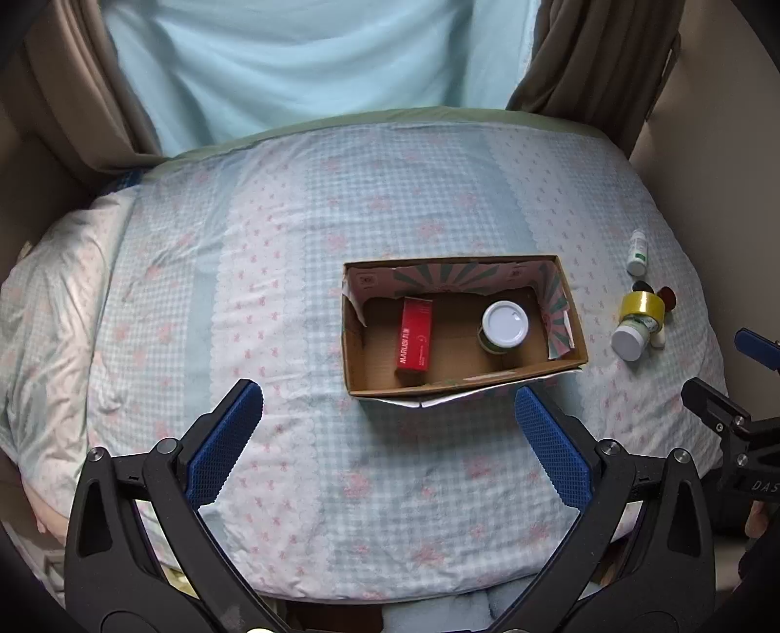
Operator: Would cropping away the left half of this picture keep the small white bottle located at [637, 252] in view?
Robot: yes
Operator: Claim one: the white-lidded jar located at [504, 325] sits left of the yellow tape roll. Claim two: the white-lidded jar located at [504, 325] sits right of the yellow tape roll. Which claim is false, the second claim or the first claim?
Robot: the second claim
Operator: Facing the camera, which way do I nudge the yellow tape roll so it gets nearer the white-lidded jar located at [504, 325], my right or left?
Robot: right
